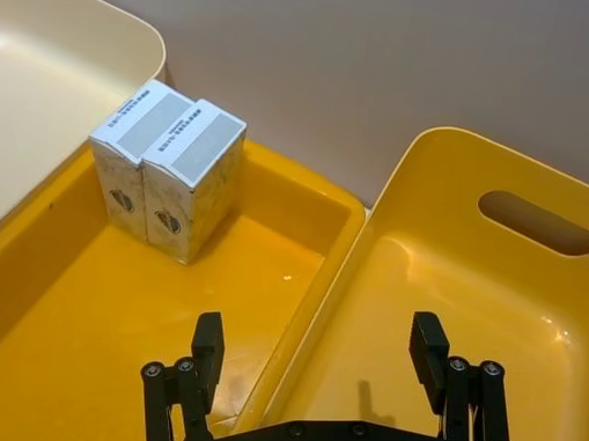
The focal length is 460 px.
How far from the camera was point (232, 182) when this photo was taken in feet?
1.03

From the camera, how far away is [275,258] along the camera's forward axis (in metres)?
0.35

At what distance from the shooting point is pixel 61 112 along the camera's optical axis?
39.7 cm

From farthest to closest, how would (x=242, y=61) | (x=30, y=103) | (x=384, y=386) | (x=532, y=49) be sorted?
(x=30, y=103)
(x=242, y=61)
(x=384, y=386)
(x=532, y=49)

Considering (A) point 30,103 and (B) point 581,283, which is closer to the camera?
(B) point 581,283

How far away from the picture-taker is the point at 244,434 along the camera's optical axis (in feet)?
0.39

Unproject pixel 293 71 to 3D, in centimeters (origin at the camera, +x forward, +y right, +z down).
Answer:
(32.6, -0.1, -10.6)

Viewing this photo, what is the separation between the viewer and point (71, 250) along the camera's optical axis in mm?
309

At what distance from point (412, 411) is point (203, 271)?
0.18 m

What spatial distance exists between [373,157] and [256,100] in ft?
0.34

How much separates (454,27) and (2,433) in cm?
34.5

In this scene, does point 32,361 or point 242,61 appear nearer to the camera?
point 32,361

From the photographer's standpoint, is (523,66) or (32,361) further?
(32,361)

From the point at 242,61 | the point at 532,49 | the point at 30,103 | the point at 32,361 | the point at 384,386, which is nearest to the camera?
the point at 532,49

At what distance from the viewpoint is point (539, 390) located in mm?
326

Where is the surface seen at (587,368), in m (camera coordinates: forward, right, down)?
(0.330, 0.216, 0.109)

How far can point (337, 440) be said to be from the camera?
0.12 metres

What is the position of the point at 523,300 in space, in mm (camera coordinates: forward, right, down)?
(357, 181, 63)

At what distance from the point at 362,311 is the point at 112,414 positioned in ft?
0.60

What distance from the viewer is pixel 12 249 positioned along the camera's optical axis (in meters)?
0.26

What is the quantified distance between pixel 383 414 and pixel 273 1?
0.28 metres

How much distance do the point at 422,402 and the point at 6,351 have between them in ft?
0.91

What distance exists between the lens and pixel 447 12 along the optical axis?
0.817 feet
